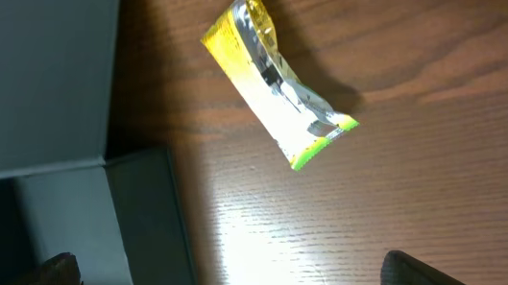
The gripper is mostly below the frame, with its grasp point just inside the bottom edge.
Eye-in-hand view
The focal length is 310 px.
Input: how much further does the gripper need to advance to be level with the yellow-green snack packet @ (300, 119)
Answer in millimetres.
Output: 120 millimetres
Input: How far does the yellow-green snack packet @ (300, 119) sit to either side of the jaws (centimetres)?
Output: right 4.7 centimetres
